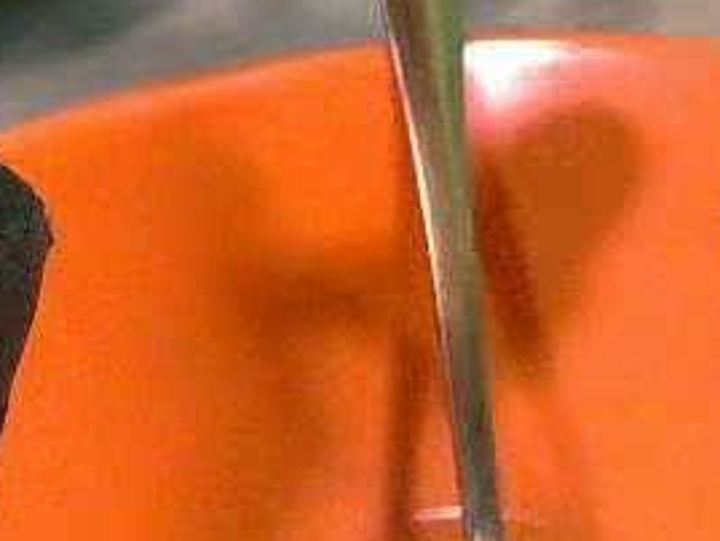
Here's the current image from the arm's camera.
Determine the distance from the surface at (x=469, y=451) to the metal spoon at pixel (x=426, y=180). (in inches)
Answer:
1.3 in.
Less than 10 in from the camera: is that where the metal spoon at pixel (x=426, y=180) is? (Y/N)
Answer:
Y.
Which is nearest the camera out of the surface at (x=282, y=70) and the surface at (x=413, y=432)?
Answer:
The surface at (x=282, y=70).
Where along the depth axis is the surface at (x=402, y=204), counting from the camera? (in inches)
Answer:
5.5 in.
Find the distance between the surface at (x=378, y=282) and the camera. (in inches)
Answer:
5.7 in.
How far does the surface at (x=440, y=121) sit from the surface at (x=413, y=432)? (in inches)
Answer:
1.8 in.
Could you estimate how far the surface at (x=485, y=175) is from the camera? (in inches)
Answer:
5.6 in.
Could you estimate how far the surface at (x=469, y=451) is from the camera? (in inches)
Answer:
5.4 in.
